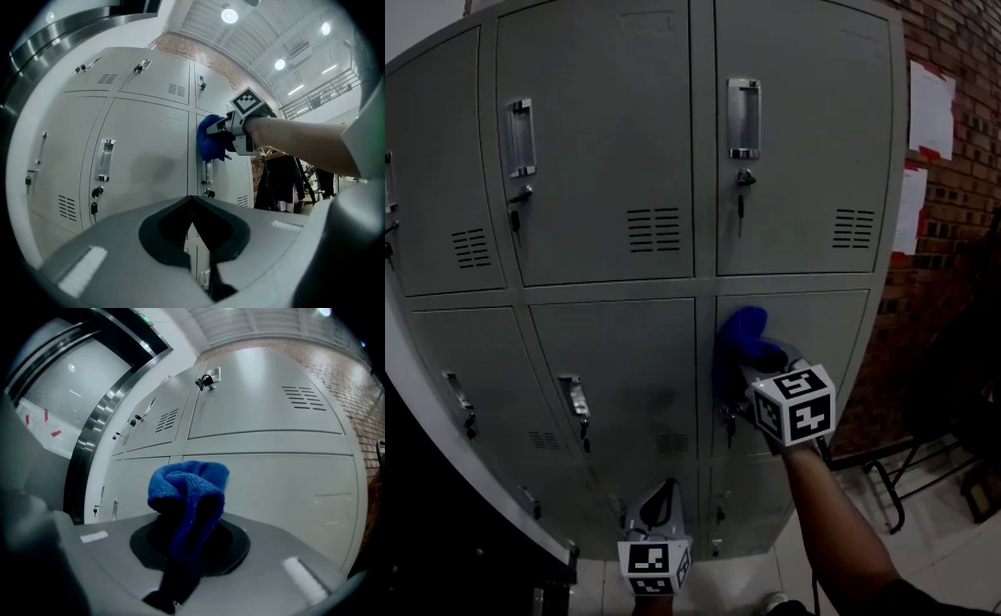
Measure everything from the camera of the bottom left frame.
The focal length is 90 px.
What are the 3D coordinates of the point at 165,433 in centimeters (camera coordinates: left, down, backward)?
(6.5, -6.7, -20.1)

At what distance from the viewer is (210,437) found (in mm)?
133

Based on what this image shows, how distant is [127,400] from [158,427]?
0.68m

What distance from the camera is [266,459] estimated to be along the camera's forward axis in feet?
0.28

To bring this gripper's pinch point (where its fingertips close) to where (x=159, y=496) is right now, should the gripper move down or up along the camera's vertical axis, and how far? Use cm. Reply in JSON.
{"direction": "up", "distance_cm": 2.8}

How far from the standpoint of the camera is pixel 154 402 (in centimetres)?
34.5

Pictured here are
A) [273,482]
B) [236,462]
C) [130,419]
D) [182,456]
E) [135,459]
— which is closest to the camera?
[273,482]

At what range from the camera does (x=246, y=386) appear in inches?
5.09

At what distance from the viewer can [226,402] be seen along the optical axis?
0.462 feet

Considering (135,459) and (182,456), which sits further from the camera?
(135,459)

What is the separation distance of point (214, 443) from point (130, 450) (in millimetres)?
294

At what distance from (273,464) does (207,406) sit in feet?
0.48

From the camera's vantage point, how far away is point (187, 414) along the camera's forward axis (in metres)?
0.18

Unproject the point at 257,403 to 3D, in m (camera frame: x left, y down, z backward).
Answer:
(-0.100, -0.091, -0.110)

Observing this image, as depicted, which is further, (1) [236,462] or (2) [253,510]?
(1) [236,462]

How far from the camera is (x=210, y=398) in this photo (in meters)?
0.17

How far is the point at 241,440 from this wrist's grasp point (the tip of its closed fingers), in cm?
10.6

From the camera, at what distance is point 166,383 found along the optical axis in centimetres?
38.6

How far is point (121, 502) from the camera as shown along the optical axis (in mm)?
213

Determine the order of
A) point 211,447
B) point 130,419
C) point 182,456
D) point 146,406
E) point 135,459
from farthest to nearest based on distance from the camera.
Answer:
point 130,419, point 146,406, point 135,459, point 182,456, point 211,447

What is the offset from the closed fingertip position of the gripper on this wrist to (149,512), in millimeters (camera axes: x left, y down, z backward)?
(74, 41, -39)

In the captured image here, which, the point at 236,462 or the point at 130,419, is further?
the point at 130,419

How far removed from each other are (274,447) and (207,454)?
8.5cm

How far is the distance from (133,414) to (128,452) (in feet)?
1.25

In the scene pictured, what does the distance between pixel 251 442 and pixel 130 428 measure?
51.7cm

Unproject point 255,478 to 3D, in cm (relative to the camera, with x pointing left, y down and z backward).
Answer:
(-6.7, 1.9, -8.6)

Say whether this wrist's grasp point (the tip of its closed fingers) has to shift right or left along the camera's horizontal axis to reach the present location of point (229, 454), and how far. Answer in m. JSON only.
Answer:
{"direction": "right", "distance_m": 0.052}
